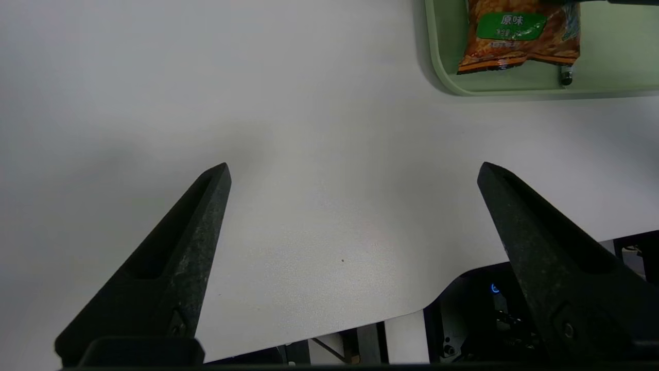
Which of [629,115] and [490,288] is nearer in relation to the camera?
[629,115]

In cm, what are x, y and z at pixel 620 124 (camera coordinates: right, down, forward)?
(28.9, -5.8, 32.3)

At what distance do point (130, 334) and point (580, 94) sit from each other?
38.9cm

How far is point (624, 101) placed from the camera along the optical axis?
1.067ft

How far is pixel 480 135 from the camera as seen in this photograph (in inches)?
11.04

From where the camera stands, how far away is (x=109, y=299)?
69 millimetres

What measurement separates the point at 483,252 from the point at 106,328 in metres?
0.277

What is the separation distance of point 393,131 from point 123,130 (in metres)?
0.189

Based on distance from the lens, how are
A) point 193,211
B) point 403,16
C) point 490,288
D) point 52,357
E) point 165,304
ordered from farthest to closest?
point 490,288 → point 403,16 → point 52,357 → point 193,211 → point 165,304

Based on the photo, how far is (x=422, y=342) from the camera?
37.0cm

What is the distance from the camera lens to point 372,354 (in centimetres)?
35.5

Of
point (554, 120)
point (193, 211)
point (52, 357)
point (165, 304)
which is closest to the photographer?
point (165, 304)

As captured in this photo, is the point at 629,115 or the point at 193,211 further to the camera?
the point at 629,115

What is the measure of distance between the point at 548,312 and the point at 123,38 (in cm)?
26.0

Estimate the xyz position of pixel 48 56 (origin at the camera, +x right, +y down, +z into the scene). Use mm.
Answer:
(-170, -77, 201)

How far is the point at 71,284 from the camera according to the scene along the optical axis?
0.201 m

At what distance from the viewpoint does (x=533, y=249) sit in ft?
0.296

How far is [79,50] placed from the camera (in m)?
0.205

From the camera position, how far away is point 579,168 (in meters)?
0.308

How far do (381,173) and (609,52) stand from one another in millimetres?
271

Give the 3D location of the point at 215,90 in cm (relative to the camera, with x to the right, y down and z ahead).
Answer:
(-7.5, -6.3, 22.6)

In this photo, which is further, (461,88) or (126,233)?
(461,88)

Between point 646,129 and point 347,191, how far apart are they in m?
0.324
